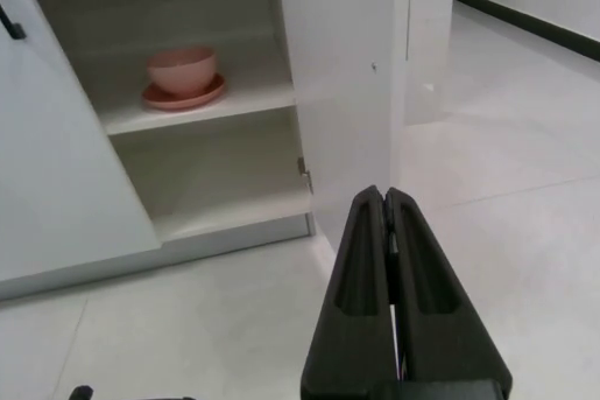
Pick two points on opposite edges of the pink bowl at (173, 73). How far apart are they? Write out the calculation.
Real size ≈ 12.2 cm
Edge pixels: (150, 77), (216, 68)
Apparent size = √((216 − 150)² + (77 − 68)²) = 67 px
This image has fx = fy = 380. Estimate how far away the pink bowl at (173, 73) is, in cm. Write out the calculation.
Depth = focal length × real size ÷ apparent size = 380 × 12.2 ÷ 67 = 69.2 cm
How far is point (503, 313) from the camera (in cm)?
82.4
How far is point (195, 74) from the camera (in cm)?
72.6
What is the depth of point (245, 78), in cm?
82.2
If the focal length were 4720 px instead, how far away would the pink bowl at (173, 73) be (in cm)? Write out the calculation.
Depth = focal length × real size ÷ apparent size = 4720 × 12.2 ÷ 67 = 859.5 cm
